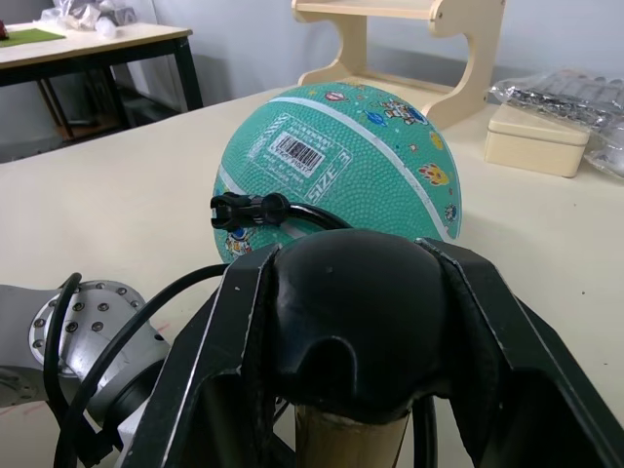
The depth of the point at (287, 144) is 8.9 in.
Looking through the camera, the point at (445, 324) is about 2.6 in away.
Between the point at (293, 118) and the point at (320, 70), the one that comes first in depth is the point at (293, 118).
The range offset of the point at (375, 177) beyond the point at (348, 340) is 6.1 in.
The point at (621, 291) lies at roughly 12.3 in from the camera.
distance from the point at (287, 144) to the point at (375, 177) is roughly 2.2 in
